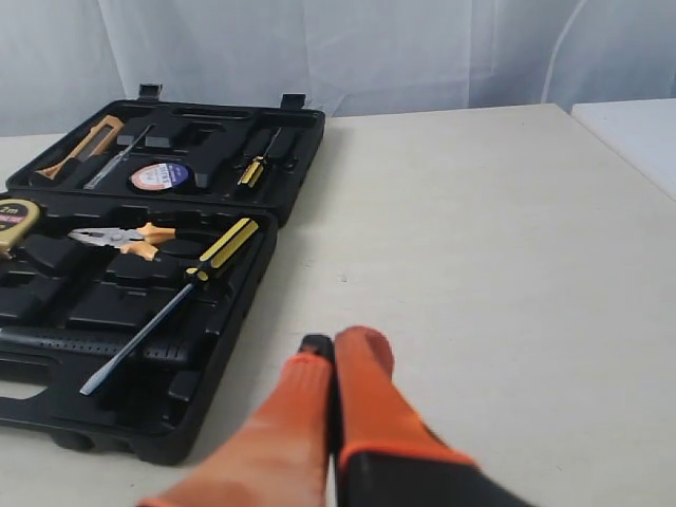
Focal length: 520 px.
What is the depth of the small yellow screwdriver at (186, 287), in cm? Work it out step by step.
Real size ~ 17.8 cm
Edge pixels: (82, 393), (253, 221)
Size in the image = sqrt((253 - 82)**2 + (393 - 221)**2) = 243 px
Distance from the camera = focal length * real size / size in the image = 520 * 17.8 / 243 = 38.1 cm
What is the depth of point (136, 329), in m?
0.342
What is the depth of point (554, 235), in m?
0.471
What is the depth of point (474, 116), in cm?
70.3
